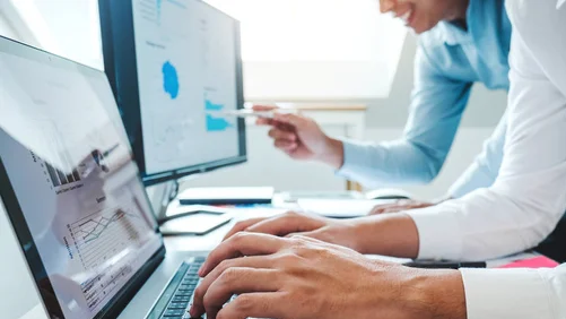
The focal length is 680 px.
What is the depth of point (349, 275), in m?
0.68
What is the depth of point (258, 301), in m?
0.64
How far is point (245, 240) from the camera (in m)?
0.73
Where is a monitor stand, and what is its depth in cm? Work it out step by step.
Pixel: (185, 215)
Edge pixels: (151, 203), (221, 225)
Span in pixels = sqrt((221 - 151)^2 + (225 - 203)^2) = 73 px
Real span: about 13.5 cm
Distance from the camera = focal length * real span / span in pixels = 680 * 13.5 / 73 = 125.8 cm
